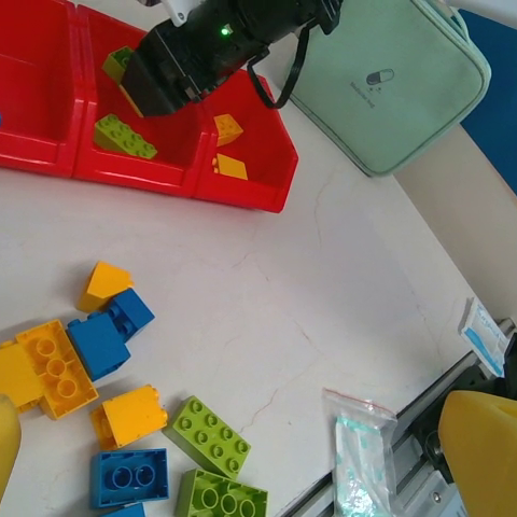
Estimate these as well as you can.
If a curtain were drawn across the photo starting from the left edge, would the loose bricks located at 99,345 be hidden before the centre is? yes
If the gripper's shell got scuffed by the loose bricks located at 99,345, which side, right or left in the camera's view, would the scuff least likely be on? right
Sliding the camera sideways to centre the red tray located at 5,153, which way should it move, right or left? left
